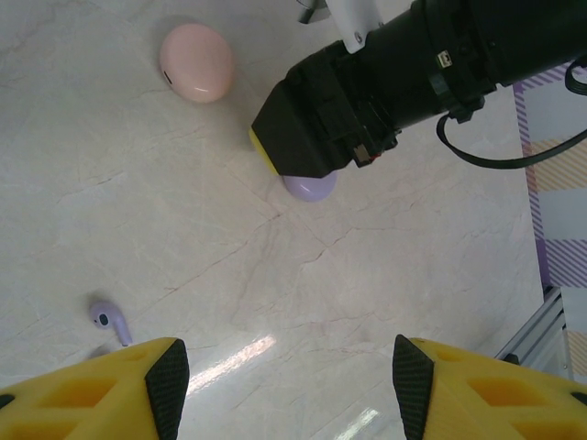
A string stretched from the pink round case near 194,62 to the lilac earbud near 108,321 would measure 16.4 centimeters.
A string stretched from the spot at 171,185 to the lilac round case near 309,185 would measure 10.3 centimeters.
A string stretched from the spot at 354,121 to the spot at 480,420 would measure 15.0 centimeters.
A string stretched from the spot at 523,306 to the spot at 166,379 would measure 61.3 centimeters.
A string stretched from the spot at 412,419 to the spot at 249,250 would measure 20.0 centimeters.
